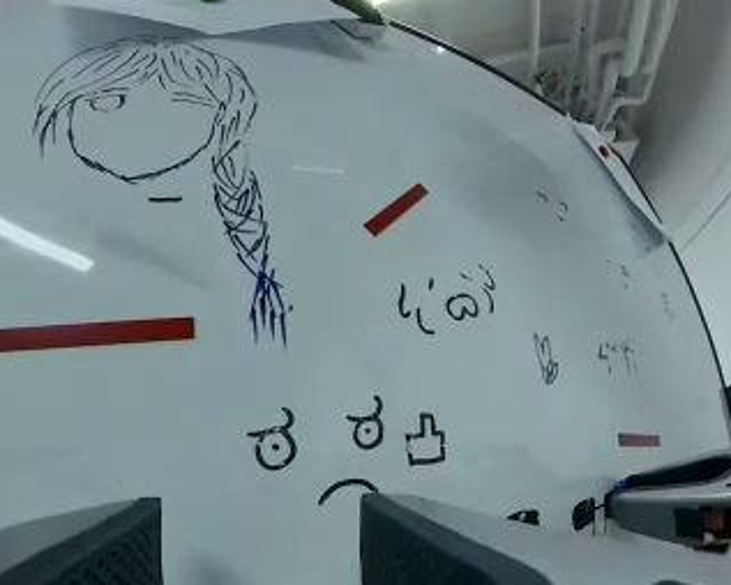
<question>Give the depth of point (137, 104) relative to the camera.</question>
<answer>184 mm</answer>
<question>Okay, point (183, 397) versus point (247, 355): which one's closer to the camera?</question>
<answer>point (183, 397)</answer>
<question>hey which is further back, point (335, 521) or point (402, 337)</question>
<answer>point (402, 337)</answer>
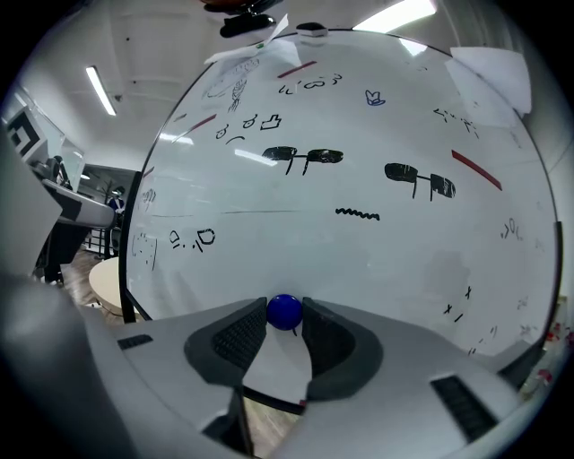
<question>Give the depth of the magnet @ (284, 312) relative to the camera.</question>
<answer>100 mm</answer>
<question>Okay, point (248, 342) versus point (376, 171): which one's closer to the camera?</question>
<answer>point (248, 342)</answer>
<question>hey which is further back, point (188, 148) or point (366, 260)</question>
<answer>point (188, 148)</answer>
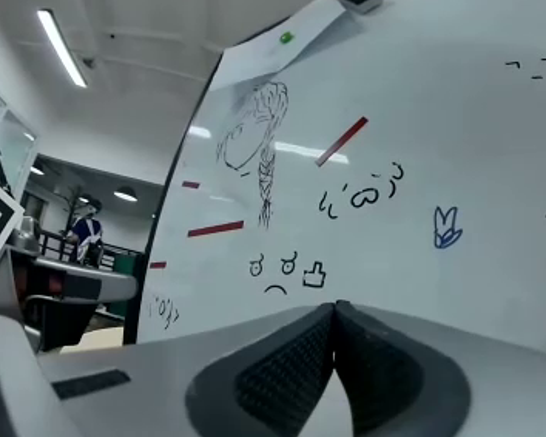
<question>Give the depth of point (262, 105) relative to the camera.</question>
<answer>372 mm</answer>
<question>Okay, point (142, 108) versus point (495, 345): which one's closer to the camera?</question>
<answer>point (495, 345)</answer>
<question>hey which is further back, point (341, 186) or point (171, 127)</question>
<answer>point (171, 127)</answer>
